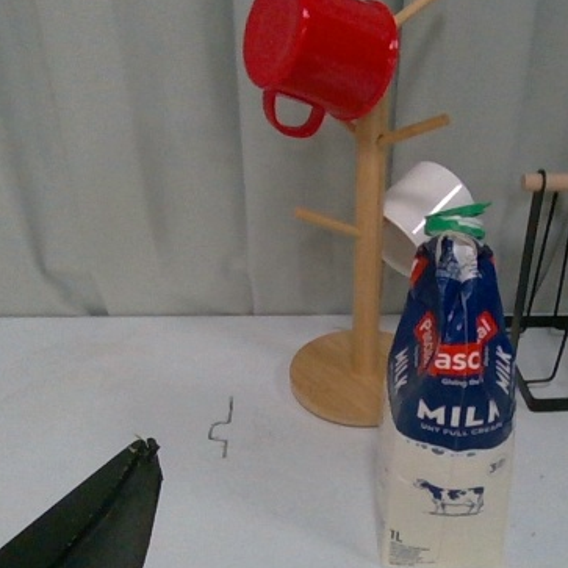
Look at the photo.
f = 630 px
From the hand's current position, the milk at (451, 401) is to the right.
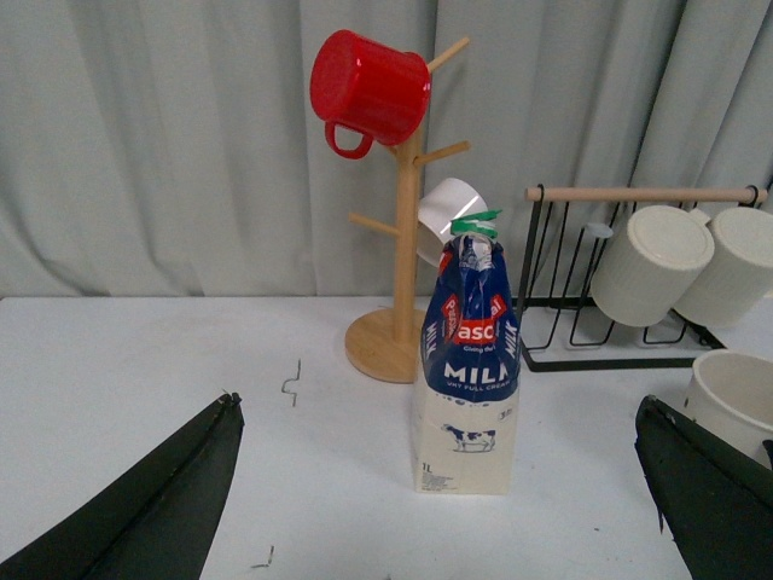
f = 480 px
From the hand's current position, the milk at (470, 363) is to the right.
